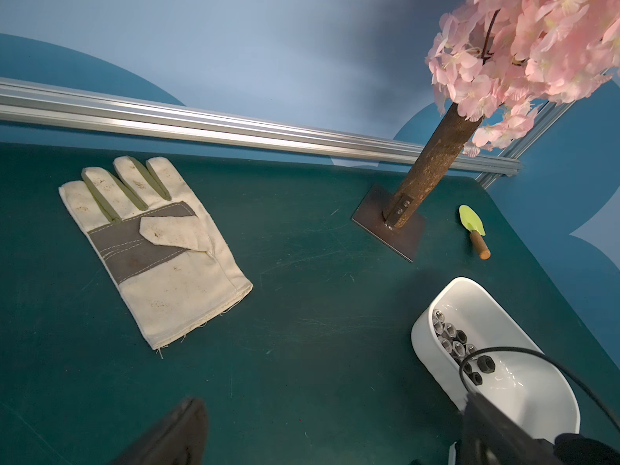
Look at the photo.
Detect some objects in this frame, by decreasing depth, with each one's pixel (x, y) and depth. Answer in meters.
green toy trowel: [470, 220], 0.622 m
white plastic bin: [532, 392], 0.425 m
white work glove: [166, 257], 0.323 m

